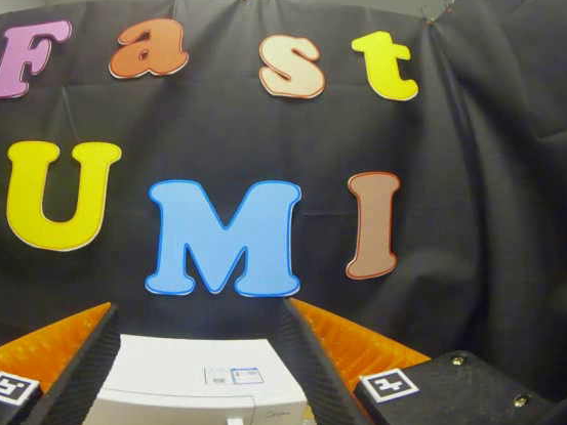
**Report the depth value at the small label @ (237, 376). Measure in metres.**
The camera sees the small label @ (237, 376) at a depth of 0.48 m.

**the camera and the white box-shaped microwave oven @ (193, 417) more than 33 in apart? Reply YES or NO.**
NO.

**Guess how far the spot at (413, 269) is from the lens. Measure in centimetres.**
Along the camera's viewing axis, the spot at (413, 269) is 81 cm out.

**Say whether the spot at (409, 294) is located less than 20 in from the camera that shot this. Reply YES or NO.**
NO.

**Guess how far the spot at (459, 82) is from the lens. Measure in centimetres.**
The estimated depth of the spot at (459, 82) from the camera is 88 cm.

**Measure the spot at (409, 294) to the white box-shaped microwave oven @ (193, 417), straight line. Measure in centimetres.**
As the crow flies, the spot at (409, 294) to the white box-shaped microwave oven @ (193, 417) is 62 cm.

